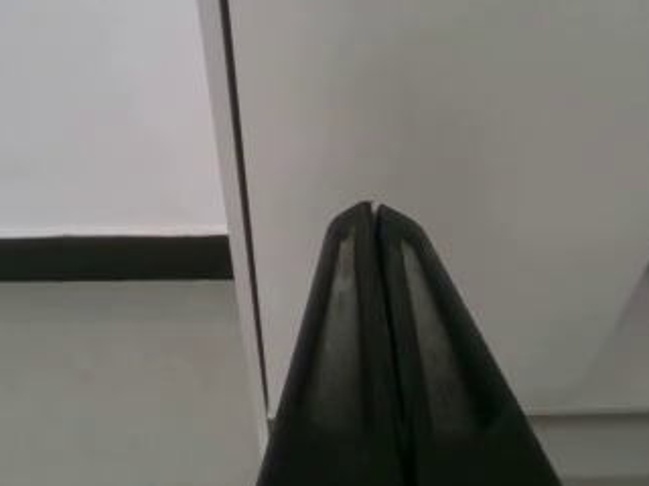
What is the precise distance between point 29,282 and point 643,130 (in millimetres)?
697

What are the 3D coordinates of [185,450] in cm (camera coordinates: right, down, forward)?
(-14.0, 20.7, 66.1)

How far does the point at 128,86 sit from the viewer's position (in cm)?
62.1

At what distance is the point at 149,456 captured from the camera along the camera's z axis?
2.150 feet

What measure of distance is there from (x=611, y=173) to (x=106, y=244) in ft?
1.86

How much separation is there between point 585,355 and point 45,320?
0.58 meters

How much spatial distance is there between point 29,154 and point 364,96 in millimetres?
485

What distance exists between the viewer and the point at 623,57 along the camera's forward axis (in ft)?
0.99

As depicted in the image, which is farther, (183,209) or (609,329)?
(183,209)

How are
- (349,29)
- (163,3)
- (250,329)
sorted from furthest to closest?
(163,3), (250,329), (349,29)

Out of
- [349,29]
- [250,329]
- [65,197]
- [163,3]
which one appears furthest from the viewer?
[65,197]

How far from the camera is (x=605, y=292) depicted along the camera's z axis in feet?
1.40

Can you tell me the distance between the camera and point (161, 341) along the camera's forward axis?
29.29 inches

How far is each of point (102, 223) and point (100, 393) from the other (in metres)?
0.18

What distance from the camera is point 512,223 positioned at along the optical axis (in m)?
0.38

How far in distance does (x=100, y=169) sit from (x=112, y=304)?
0.17 meters

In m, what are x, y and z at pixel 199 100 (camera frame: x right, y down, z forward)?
(-0.119, -0.134, 0.630)

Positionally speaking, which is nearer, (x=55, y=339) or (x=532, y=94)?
(x=532, y=94)

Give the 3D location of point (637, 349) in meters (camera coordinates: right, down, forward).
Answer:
(0.273, 0.093, 0.585)

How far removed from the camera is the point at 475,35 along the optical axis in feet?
0.95

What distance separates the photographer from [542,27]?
0.950 ft

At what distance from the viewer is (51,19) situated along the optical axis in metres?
0.57

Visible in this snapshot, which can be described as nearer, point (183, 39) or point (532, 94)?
point (532, 94)
